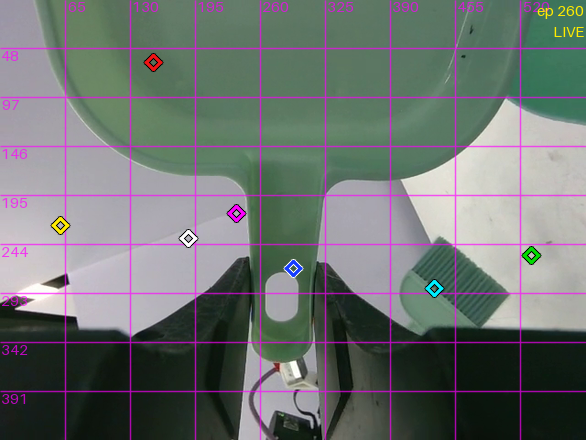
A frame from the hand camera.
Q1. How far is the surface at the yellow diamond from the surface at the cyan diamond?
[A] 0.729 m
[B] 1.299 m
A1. A

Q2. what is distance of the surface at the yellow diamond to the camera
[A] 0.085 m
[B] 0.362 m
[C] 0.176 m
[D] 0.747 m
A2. D

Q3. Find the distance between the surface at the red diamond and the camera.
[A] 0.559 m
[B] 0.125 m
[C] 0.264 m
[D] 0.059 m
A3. B

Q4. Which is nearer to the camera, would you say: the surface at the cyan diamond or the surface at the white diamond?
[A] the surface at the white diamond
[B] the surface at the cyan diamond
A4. B

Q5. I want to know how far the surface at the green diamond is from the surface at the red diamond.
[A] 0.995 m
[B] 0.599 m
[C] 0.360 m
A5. B

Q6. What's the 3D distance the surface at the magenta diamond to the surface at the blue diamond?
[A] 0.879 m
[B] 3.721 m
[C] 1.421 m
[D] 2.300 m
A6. A

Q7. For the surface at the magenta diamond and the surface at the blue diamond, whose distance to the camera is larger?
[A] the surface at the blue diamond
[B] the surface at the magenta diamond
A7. B

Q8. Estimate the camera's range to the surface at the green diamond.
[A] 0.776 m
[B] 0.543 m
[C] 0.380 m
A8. B

